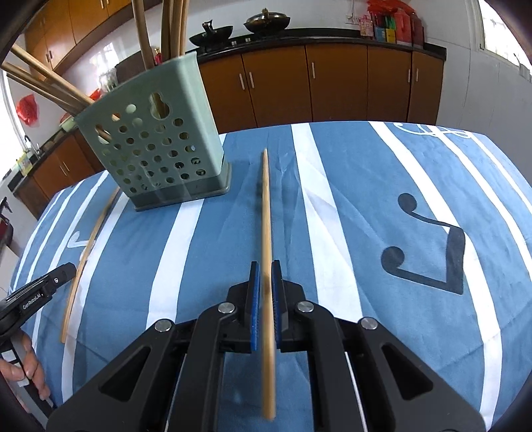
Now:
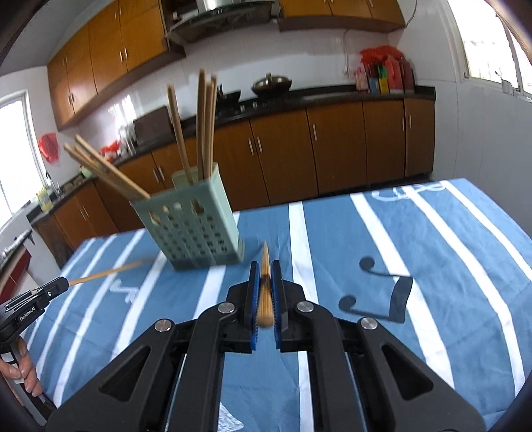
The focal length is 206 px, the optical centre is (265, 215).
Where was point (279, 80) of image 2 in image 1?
[276, 16]
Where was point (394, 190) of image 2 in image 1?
[418, 126]
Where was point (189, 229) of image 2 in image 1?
[148, 143]
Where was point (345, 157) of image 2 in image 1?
[345, 99]
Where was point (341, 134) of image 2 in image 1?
[342, 75]
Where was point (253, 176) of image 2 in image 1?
[243, 112]
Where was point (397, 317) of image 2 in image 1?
[455, 284]
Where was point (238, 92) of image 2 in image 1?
[229, 27]
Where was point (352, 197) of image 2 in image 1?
[372, 123]
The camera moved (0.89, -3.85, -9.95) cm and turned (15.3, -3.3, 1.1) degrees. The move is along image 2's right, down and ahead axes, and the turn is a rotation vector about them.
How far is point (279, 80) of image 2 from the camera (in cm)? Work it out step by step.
Match in image 1: (276, 16)
Lens distortion: too large to triangulate
Depth ≈ 126.2 cm
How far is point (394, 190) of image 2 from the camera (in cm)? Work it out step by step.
Match in image 1: (418, 126)
Lens distortion: too large to triangulate
Depth ≈ 38.9 cm
